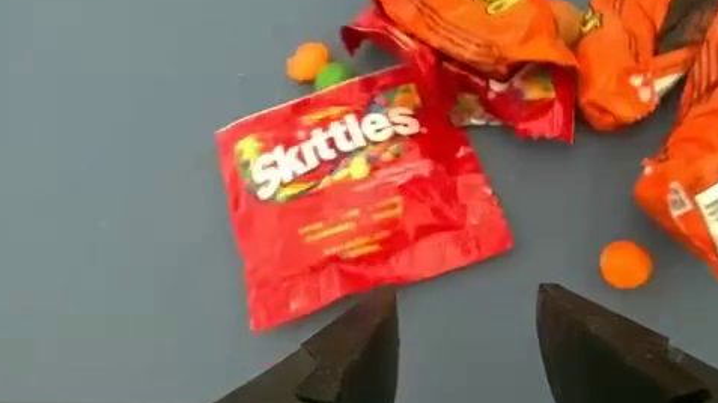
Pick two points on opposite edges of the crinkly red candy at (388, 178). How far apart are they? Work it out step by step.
Actual size ~ 8.3 cm
Endpoints: (232, 229), (473, 151)
Size in pixels = sqrt((473 - 232)**2 + (229 - 151)**2) = 253 px
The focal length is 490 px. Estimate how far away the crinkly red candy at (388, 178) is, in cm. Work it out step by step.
Distance = focal length * actual size / size in pixels = 490 * 8.3 / 253 = 16.1 cm
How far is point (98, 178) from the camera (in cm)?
18.0
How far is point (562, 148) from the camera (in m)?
0.155
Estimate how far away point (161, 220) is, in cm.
17.1
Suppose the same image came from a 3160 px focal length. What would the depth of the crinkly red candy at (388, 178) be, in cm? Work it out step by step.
Distance = focal length * actual size / size in pixels = 3160 * 8.3 / 253 = 103.7 cm
